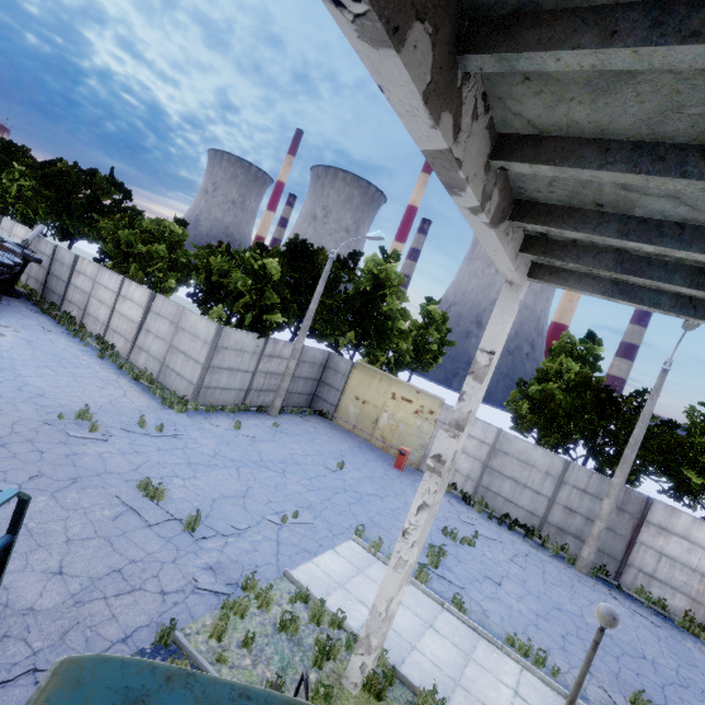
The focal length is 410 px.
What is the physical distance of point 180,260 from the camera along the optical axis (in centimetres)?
2472

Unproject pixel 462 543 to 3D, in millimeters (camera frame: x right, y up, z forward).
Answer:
(3878, -6694, 14528)

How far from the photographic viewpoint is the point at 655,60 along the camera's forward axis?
7.58 feet

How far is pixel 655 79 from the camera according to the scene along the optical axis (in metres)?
2.74

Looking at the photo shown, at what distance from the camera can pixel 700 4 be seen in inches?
84.6

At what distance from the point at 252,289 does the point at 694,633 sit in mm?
22074

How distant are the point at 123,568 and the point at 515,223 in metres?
9.10

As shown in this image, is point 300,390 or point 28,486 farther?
point 300,390

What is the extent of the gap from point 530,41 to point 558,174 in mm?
1404

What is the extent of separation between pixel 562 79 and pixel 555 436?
64.5 ft

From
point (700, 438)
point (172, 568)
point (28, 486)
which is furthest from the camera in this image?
point (700, 438)

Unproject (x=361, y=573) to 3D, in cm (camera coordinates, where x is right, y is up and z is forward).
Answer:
(23, -567, 1065)

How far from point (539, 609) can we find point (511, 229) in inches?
476

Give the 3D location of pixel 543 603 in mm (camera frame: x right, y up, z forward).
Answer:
(5881, -7679, 12770)

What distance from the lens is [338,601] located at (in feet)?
30.5

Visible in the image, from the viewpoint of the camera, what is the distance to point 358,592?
9.88 m

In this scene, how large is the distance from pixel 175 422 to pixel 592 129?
51.1 feet

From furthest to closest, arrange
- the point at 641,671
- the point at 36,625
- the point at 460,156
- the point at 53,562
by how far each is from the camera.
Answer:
the point at 641,671 > the point at 53,562 > the point at 36,625 > the point at 460,156

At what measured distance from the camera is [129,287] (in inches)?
836

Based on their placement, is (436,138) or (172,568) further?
(172,568)

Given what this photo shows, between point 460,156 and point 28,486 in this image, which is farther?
point 28,486

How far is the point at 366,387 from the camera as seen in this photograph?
2316 cm

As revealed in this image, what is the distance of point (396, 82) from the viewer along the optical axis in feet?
8.71
